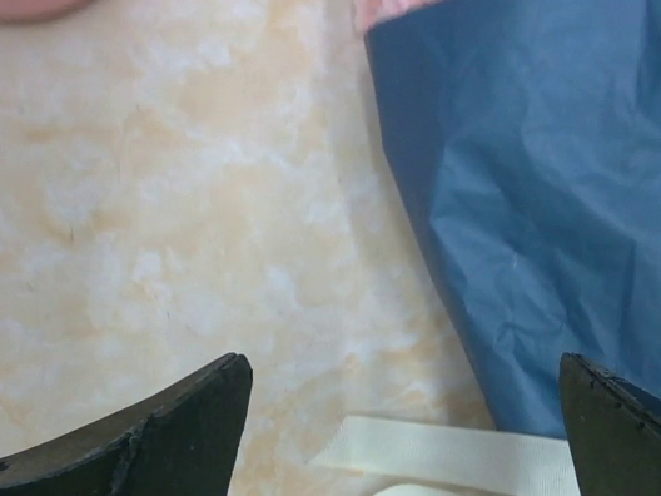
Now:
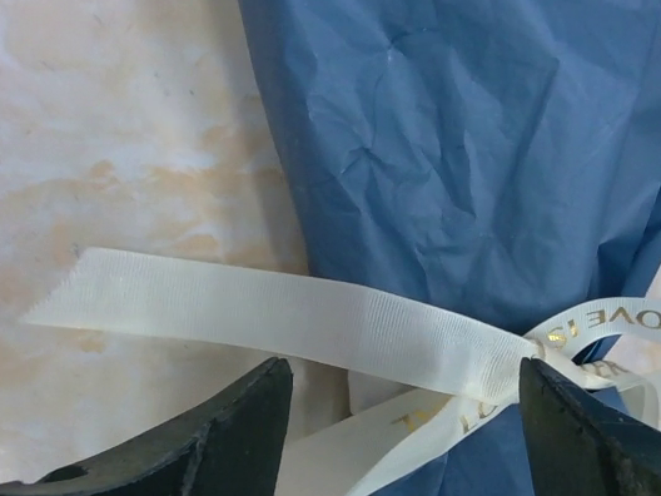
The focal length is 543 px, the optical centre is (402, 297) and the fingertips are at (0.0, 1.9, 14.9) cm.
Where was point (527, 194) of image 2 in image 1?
[640, 332]
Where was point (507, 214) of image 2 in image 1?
[629, 348]
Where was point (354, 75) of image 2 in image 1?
[493, 278]
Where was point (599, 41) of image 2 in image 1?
out of view
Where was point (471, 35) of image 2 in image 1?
[566, 237]
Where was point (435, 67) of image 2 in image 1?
[548, 260]
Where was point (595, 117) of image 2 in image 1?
out of view
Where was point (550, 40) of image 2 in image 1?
[623, 228]
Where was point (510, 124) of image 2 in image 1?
[611, 287]
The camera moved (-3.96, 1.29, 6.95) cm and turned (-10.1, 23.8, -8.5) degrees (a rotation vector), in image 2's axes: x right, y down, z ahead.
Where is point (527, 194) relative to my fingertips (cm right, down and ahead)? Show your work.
In image 1: (640, 332)
Lens distortion: small
Corrected for the turn = (640, 332) rotated by (10.1, -23.8, 8.5) degrees = (401, 252)
Disparity in x = 401 - 527 = -126 px
Pixels from centre = 401 - 402 = -1 px
Depth = (focal length * move right - pixels from centre * move ahead) / disparity = (543 * (-3.96) - (-1) * 6.95) / (-126) = (-2150.28 - (-6.95)) / (-126) = -2143.33 / (-126) = 17.0 cm
Right of the camera = (x - centre x) * depth / focal length = (527 - 402) * 17.0 / 543 = 3.9 cm
Down from the camera = (y - centre y) * depth / focal length = (194 - 297) * 17.0 / 543 = -3.2 cm
From the fingertips = (right, down, depth) - fingertips = (3.9, -3.2, 17.0) - (0.0, 1.9, 14.9) = (3.9, -5.1, 2.1) cm
Would the fingertips close on that exact spot? no
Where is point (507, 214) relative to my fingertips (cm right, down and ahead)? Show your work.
In image 1: (629, 348)
Lens distortion: small
Corrected for the turn = (629, 348) rotated by (10.1, -23.8, 8.5) degrees = (389, 265)
Disparity in x = 389 - 507 = -118 px
Pixels from centre = 389 - 402 = -13 px
Depth = (focal length * move right - pixels from centre * move ahead) / disparity = (543 * (-3.96) - (-13) * 6.95) / (-118) = (-2150.28 - (-90.35)) / (-118) = -2059.93 / (-118) = 17.5 cm
Right of the camera = (x - centre x) * depth / focal length = (507 - 402) * 17.5 / 543 = 3.4 cm
Down from the camera = (y - centre y) * depth / focal length = (214 - 297) * 17.5 / 543 = -2.7 cm
From the fingertips = (right, down, depth) - fingertips = (3.4, -2.7, 17.5) - (0.0, 1.9, 14.9) = (3.4, -4.6, 2.6) cm
Would the fingertips close on that exact spot? no
